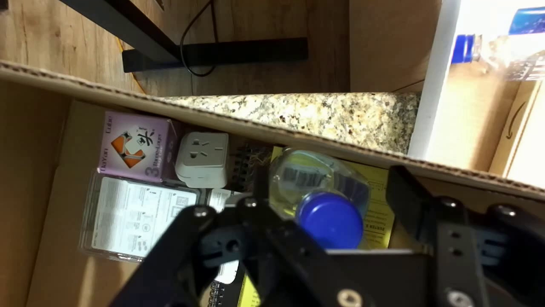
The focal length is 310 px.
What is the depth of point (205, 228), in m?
0.11
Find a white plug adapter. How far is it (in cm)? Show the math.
Location: (202, 157)
Edge pixels: (200, 188), (202, 132)
Span in pixels = √((202 - 200)² + (188 - 132)²) = 56 px
Physical span ≈ 5.8 cm
Distance from the camera = focal length · physical span / span in pixels = 310 · 5.8 / 56 = 32.1 cm
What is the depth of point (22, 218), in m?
0.33
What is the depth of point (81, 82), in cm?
10.9
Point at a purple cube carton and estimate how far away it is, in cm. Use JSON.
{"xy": [136, 147], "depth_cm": 29.6}
